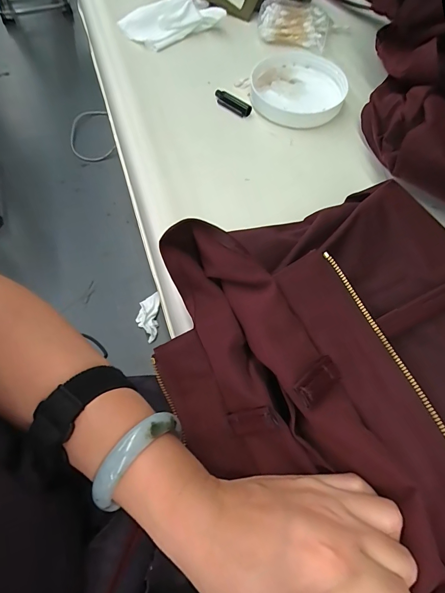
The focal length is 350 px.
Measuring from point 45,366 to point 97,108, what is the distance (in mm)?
1537

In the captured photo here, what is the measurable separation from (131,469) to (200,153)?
334 millimetres

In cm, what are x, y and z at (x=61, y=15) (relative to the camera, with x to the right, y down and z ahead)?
(-79.6, -139.2, 171.1)

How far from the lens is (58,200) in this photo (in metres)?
1.355

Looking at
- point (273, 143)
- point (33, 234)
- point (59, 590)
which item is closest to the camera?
point (59, 590)

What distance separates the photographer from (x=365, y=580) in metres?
0.159

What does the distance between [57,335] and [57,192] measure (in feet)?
4.349

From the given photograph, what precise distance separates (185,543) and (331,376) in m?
0.122

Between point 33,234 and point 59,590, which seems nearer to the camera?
point 59,590

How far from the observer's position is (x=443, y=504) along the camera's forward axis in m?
0.192

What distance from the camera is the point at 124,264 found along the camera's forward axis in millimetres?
1179

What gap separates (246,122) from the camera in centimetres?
39.9

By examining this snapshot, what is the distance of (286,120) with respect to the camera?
1.292 ft

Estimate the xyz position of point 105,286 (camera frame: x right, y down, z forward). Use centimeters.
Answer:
(-39.3, -3.3, 116.1)

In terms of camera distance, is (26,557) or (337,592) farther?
(26,557)

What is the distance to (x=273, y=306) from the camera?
0.218 metres

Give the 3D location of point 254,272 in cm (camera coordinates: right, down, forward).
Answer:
(2.1, -1.5, 22.5)

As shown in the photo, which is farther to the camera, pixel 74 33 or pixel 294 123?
pixel 74 33

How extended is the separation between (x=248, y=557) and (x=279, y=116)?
405mm

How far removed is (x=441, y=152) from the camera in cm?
29.2

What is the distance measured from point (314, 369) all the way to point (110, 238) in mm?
1150

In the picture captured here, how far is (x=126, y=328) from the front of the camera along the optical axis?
110.1 centimetres

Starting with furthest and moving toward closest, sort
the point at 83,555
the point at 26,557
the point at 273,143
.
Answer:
the point at 273,143
the point at 83,555
the point at 26,557
